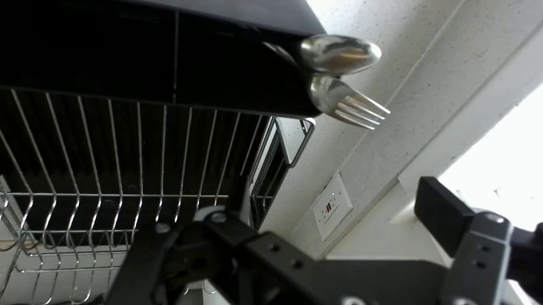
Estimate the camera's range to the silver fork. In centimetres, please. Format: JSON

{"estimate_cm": 20.1}

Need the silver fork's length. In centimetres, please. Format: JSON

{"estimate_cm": 5.4}

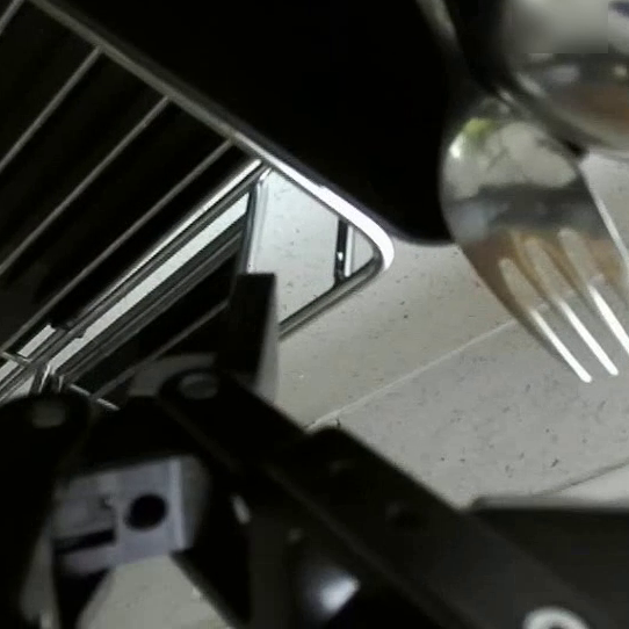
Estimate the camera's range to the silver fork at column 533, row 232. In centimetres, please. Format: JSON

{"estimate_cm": 14.6}

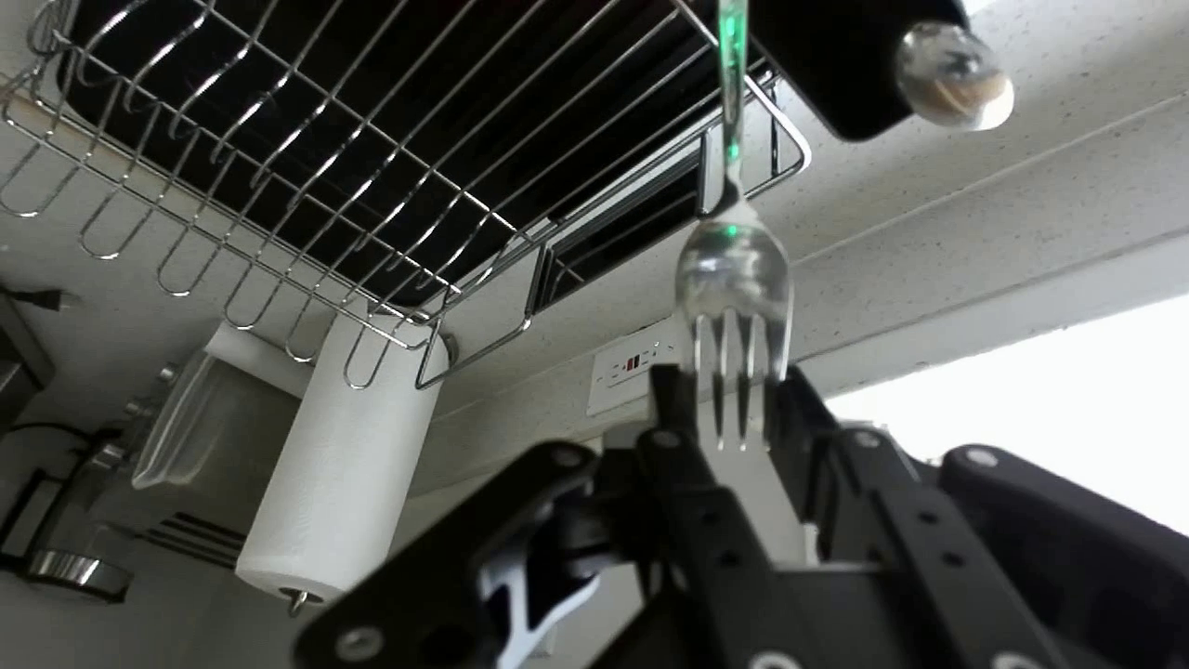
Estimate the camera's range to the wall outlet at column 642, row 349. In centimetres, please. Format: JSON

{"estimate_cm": 68.5}

